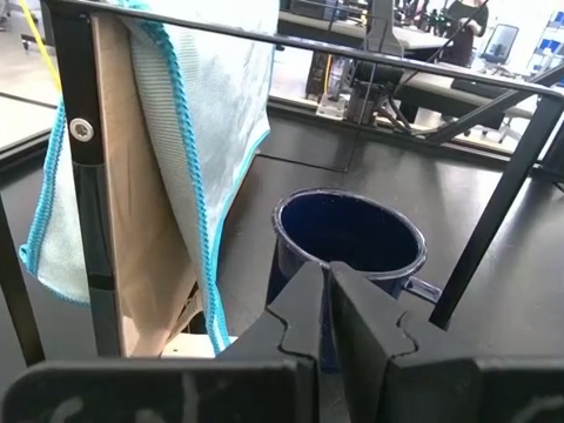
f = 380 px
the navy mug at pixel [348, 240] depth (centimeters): 29.7
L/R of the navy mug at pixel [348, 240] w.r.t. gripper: right
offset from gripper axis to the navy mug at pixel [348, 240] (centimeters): right by 3.3 and down by 6.4
